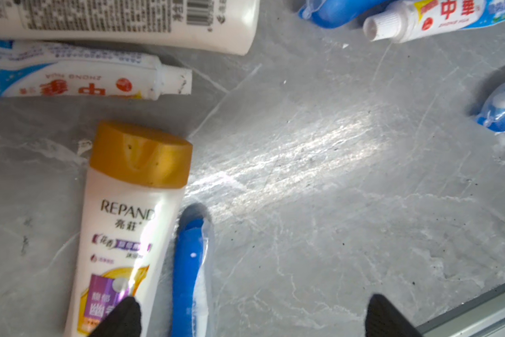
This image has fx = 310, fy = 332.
Robot, how far forward along the tool axis is the blue toothbrush from your fingertips? Give it in mm.
=> 47 millimeters
How far do the fingertips need to slide left or right to match up with the white bottle? Give it in mm.
=> left 56 millimeters
Looking at the image, how far left or right of the fingertips is the blue toothbrush? Give it in mm.
=> left 35 millimeters
